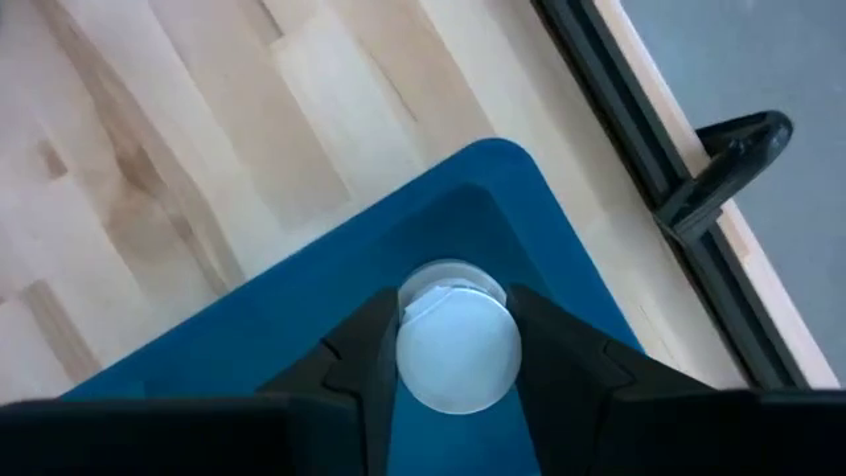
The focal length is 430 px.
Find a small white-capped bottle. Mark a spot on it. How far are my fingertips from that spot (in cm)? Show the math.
Where the fingertips would meet: at (462, 307), depth ≈ 10.9 cm
Small white-capped bottle: at (458, 345), depth ≈ 9.1 cm
Ahead = object depth − fingertip depth = 9.1 − 10.9 = -1.8 cm
Right of the fingertips ≈ -0.3 cm
Down from the fingertips ≈ 0.5 cm
Straight-line distance = √(ahead² + right² + down²) = √((-1.8)² + (-0.3)² + 0.5²) = 1.9 cm
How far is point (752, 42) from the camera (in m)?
1.03
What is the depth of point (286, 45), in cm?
23.8
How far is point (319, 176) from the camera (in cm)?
24.1
